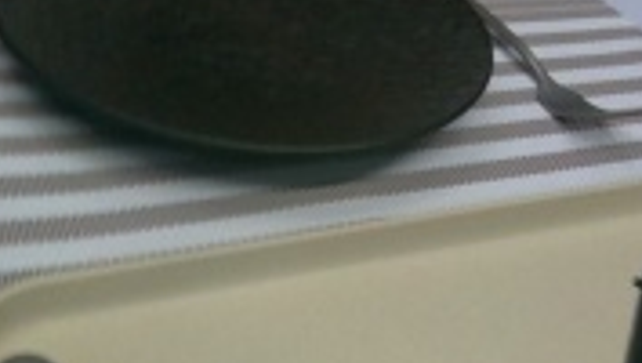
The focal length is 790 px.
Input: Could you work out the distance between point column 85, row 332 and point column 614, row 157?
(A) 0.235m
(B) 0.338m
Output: A
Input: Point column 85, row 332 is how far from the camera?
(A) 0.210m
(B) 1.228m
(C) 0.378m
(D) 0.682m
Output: A
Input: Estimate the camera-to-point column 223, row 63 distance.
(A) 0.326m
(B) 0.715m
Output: A
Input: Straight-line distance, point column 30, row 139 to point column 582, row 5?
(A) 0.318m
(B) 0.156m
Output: A
